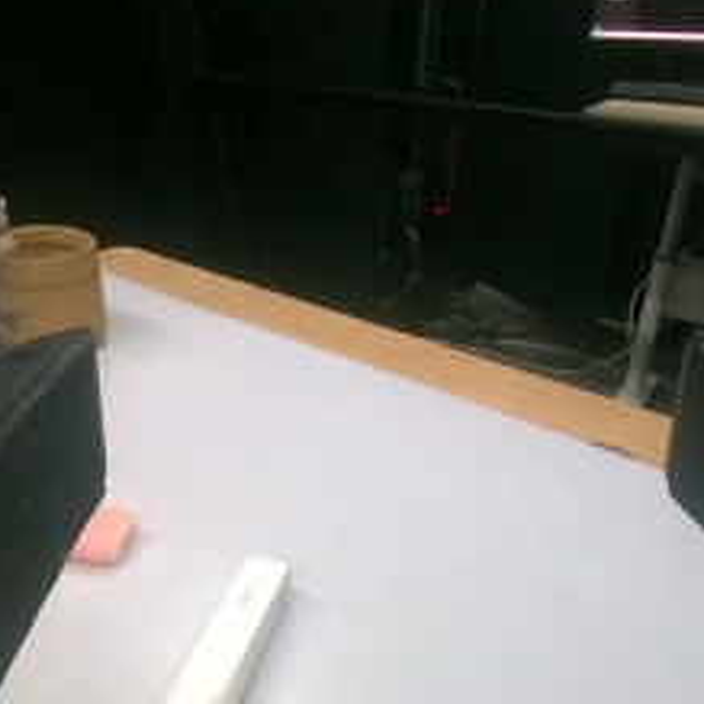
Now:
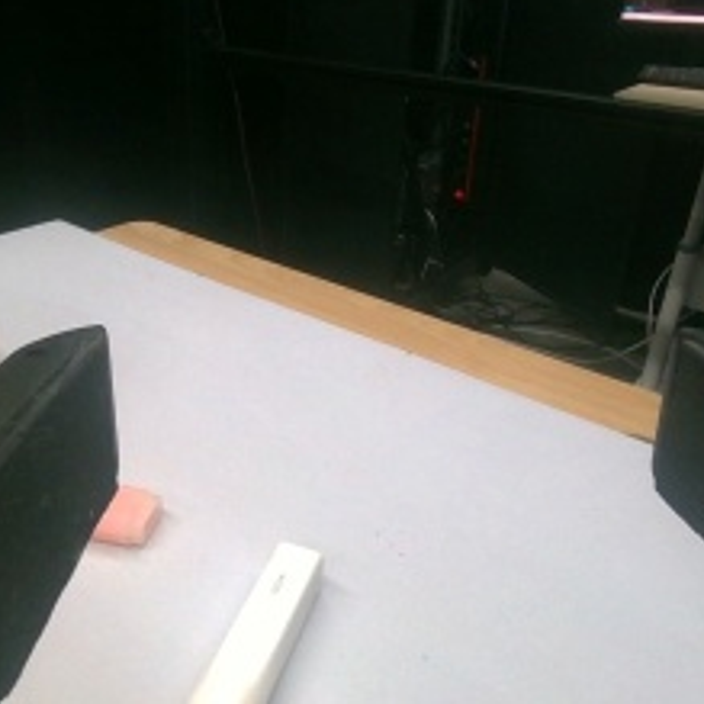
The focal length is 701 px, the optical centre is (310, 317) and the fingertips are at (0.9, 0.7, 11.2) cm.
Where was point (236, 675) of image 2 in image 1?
[205, 682]
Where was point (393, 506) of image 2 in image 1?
[361, 518]
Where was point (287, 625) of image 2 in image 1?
[255, 634]
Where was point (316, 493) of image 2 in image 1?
[286, 508]
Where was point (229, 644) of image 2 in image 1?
[197, 654]
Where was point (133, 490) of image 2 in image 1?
[109, 509]
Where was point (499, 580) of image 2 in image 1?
[465, 587]
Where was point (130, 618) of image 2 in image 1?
[104, 634]
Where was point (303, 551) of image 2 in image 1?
[271, 564]
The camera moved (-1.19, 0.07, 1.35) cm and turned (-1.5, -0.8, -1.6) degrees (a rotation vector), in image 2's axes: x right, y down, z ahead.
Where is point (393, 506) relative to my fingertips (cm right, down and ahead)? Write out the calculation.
Same point in image 1: (361, 518)
Lens distortion: small
Corrected for the turn = (361, 518) rotated by (1.5, 0.8, 1.6) degrees = (365, 500)
Disparity in x = 365 - 393 = -28 px
Pixels from centre = 365 - 310 = 55 px
Depth = (focal length * move right - pixels from centre * move ahead) / disparity = (701 * (-1.19) - 55 * 1.35) / (-28) = (-834.19 - 74.25) / (-28) = -908.44 / (-28) = 32.4 cm
Right of the camera = (x - centre x) * depth / focal length = (393 - 310) * 32.4 / 701 = 3.8 cm
Down from the camera = (y - centre y) * depth / focal length = (506 - 317) * 32.4 / 701 = 8.7 cm
From the fingertips = (right, down, depth) - fingertips = (3.8, 8.7, 32.4) - (0.9, 0.7, 11.2) = (2.9, 8.0, 21.2) cm
Between the fingers? no
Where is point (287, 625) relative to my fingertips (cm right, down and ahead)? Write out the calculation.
Same point in image 1: (255, 634)
Lens distortion: small
Corrected for the turn = (255, 634) rotated by (1.5, 0.8, 1.6) degrees = (257, 610)
Disparity in x = 257 - 287 = -30 px
Pixels from centre = 257 - 310 = -53 px
Depth = (focal length * move right - pixels from centre * move ahead) / disparity = (701 * (-1.19) - (-53) * 1.35) / (-30) = (-834.19 - (-71.55)) / (-30) = -762.64 / (-30) = 25.4 cm
Right of the camera = (x - centre x) * depth / focal length = (287 - 310) * 25.4 / 701 = -0.8 cm
Down from the camera = (y - centre y) * depth / focal length = (625 - 317) * 25.4 / 701 = 11.2 cm
From the fingertips = (right, down, depth) - fingertips = (-0.8, 11.2, 25.4) - (0.9, 0.7, 11.2) = (-1.7, 10.5, 14.2) cm
Between the fingers? no
